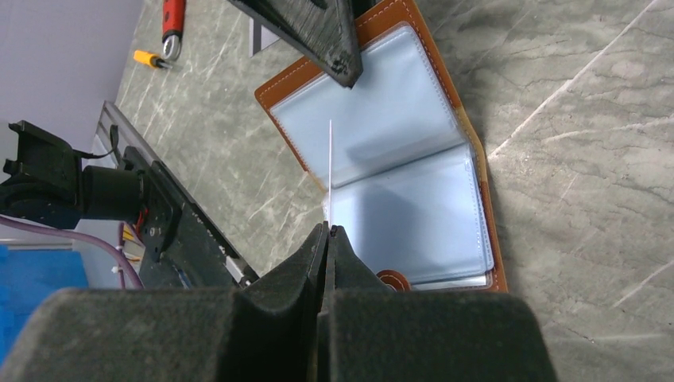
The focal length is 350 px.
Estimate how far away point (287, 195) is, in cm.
26.4
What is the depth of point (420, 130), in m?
0.164
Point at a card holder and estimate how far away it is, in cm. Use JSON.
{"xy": [412, 212], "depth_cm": 16.9}
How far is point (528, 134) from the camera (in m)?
0.158
